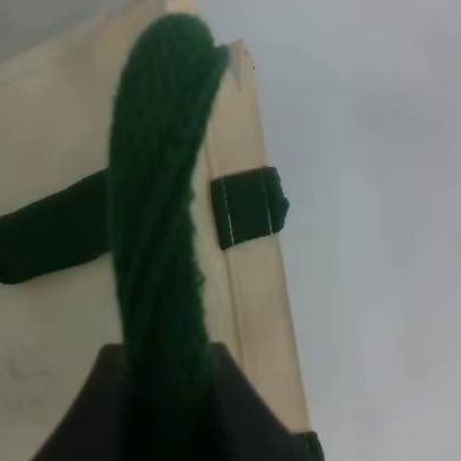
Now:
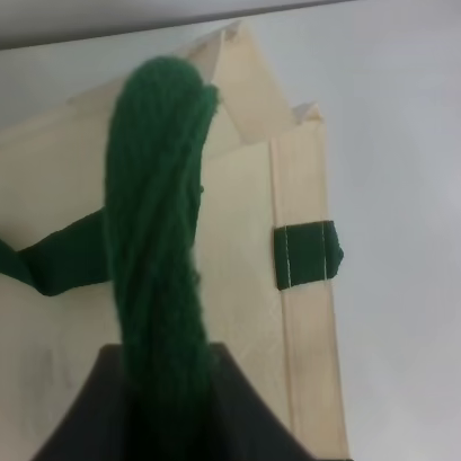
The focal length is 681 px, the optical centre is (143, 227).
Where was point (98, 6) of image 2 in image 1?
out of view
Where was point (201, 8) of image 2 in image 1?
out of view
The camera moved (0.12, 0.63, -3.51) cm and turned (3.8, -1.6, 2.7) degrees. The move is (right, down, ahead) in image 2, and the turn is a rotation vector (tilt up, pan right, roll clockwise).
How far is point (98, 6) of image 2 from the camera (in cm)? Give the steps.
In image 1: out of view, so can't triangulate
Estimated depth: about 50.7 cm
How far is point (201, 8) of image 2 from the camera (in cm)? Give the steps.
In image 1: out of view, so can't triangulate
Estimated depth: about 52.9 cm
